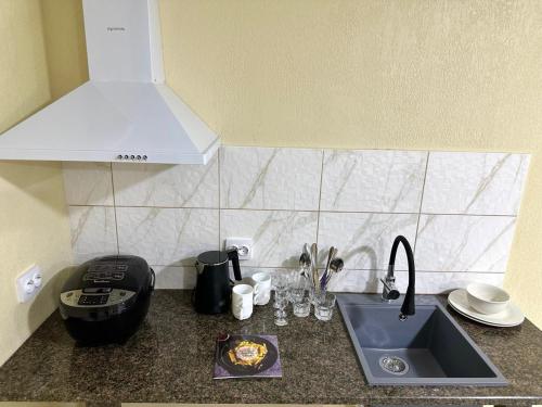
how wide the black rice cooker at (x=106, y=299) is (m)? 0.260 meters
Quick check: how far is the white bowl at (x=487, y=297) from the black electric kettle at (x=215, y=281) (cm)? 97.1 centimeters
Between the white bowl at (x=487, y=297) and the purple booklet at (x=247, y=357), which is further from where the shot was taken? the white bowl
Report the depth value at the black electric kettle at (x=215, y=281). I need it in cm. 185.1 centimeters
